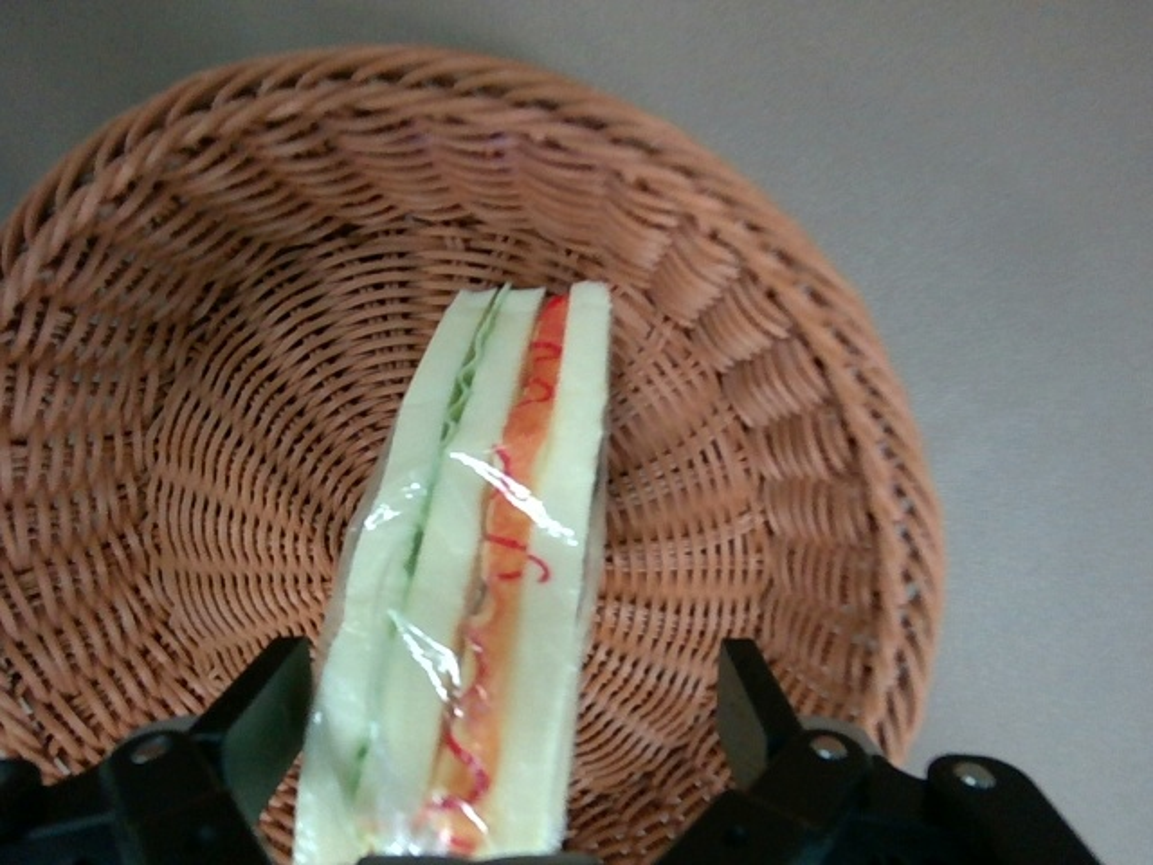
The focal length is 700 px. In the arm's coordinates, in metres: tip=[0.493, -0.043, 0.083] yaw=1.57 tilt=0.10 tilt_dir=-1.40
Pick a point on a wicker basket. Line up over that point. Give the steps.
Wicker basket: pixel (229, 278)
Going straight down, the gripper lands at: (529, 665)
Gap right in the image ≈ -0.104 m
Gap up in the image ≈ 0.093 m
Image right, in the arm's axes = (cos(yaw), sin(yaw)) = (cos(1.57), sin(1.57)) = (0.001, 1.000)
Image up, in the arm's axes = (-sin(yaw), cos(yaw)) = (-1.000, 0.001)
Move = gap right · image right + gap up · image up = -0.104 · (0.001, 1.000) + 0.093 · (-1.000, 0.001) = (-0.093, -0.104) m
Goal = tip + move = (0.493, -0.043) + (-0.093, -0.104) = (0.400, -0.147) m
Length of the move = √((-0.093)² + (-0.104)²) = 0.140 m
Lined up already (within 0.02 m)? 0.140 ≥ 0.02, so no
